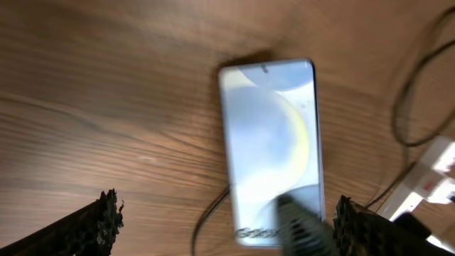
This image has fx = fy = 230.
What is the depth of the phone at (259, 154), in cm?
18.3
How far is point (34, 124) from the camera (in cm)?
16.8
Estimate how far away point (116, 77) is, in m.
0.173
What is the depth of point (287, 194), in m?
0.189
